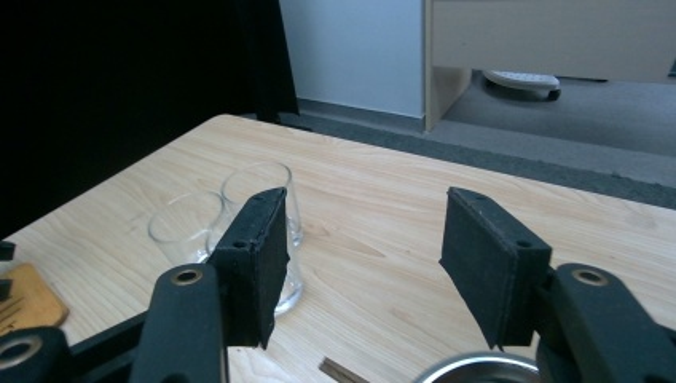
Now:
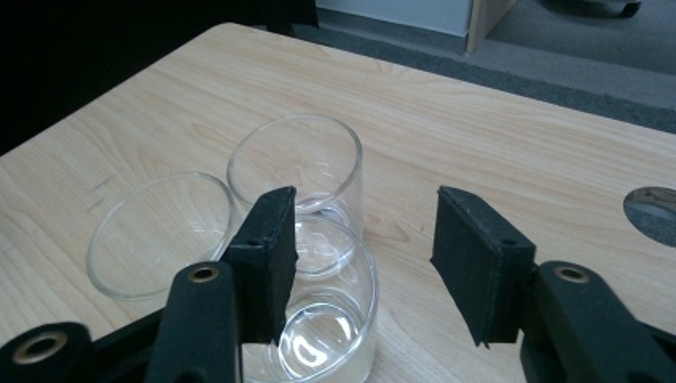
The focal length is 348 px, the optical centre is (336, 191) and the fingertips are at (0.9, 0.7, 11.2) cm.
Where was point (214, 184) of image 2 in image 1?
[213, 196]
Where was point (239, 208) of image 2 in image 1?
[228, 211]
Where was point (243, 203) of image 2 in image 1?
[231, 206]
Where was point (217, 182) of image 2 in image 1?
[215, 195]
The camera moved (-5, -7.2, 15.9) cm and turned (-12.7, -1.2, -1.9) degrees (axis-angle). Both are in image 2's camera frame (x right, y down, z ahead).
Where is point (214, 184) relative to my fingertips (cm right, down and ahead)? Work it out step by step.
Same point in image 1: (213, 196)
Lens distortion: small
Without the rotation = (213, 196) rotated by (12.7, 1.2, 1.9) degrees = (220, 114)
Shift in y = 114 - 184 = -70 px
Pixels from centre = 114 - 191 = -77 px
Depth = (focal length × move down - pixels from centre × move ahead) / shift = (348 × (-7.2) - (-77) × 15.9) / (-70) = (-2505.6 - (-1224.3)) / (-70) = -1281.3 / (-70) = 18.3 cm
Right of the camera = (x - centre x) × depth / focal length = (214 - 336) × 18.3 / 348 = -6.4 cm
Down from the camera = (y - centre y) × depth / focal length = (184 - 191) × 18.3 / 348 = -0.4 cm
Offset = (right, down, depth) - fingertips = (-6.4, -0.4, 18.3) - (0.9, 0.7, 11.2) = (-7.3, -1.1, 7.1) cm
Would the fingertips close on that exact spot? no
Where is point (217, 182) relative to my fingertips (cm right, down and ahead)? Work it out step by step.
Same point in image 1: (215, 195)
Lens distortion: small
Without the rotation = (215, 195) rotated by (12.7, 1.2, 1.9) degrees = (222, 113)
Shift in y = 113 - 182 = -69 px
Pixels from centre = 113 - 191 = -78 px
Depth = (focal length × move down - pixels from centre × move ahead) / shift = (348 × (-7.2) - (-78) × 15.9) / (-69) = (-2505.6 - (-1240.2)) / (-69) = -1265.4 / (-69) = 18.3 cm
Right of the camera = (x - centre x) × depth / focal length = (217 - 336) × 18.3 / 348 = -6.3 cm
Down from the camera = (y - centre y) × depth / focal length = (182 - 191) × 18.3 / 348 = -0.5 cm
Offset = (right, down, depth) - fingertips = (-6.3, -0.5, 18.3) - (0.9, 0.7, 11.2) = (-7.2, -1.2, 7.1) cm
Would the fingertips close on that exact spot? no
